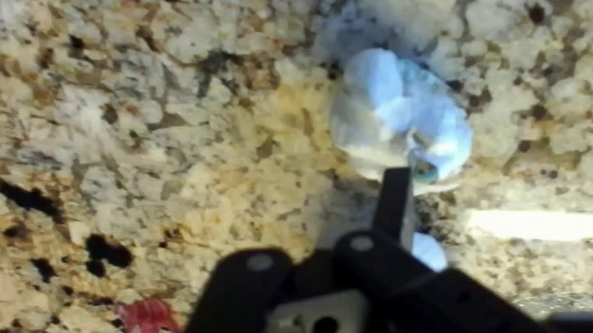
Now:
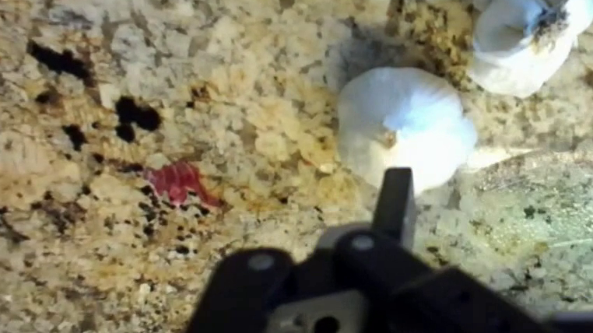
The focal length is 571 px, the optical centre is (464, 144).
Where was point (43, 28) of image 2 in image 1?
[12, 167]
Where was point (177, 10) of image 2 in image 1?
[150, 155]
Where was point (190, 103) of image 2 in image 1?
[162, 244]
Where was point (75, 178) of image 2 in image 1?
[44, 308]
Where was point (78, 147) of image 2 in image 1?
[47, 279]
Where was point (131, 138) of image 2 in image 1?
[101, 273]
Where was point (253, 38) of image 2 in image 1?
[228, 185]
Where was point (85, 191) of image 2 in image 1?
[55, 320]
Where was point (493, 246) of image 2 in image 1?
out of view
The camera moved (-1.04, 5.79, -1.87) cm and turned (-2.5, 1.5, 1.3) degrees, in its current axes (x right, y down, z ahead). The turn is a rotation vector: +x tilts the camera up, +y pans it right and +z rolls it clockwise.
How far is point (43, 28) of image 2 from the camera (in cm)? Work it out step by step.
Same point in image 1: (12, 167)
Lens distortion: small
Corrected for the turn = (12, 167) rotated by (2.5, -1.5, -1.3) degrees = (-12, 153)
Parallax in y = 153 − 28 = 125 px
Pixels from centre = 153 − 144 = 9 px
Depth = (focal length × move down − pixels from centre × move ahead) / parallax = (571 × 5.79 − 9 × (-1.87)) / 125 = (3306.09 − (-16.83)) / 125 = 3322.92 / 125 = 26.6 cm
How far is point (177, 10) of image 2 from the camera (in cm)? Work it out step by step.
Same point in image 1: (150, 155)
Lens distortion: small
Corrected for the turn = (150, 155) rotated by (2.5, -1.5, -1.3) degrees = (130, 137)
Parallax in y = 137 − 10 = 127 px
Pixels from centre = 137 − 144 = -7 px
Depth = (focal length × move down − pixels from centre × move ahead) / parallax = (571 × 5.79 − (-7) × (-1.87)) / 127 = (3306.09 − 13.09) / 127 = 3293 / 127 = 25.9 cm
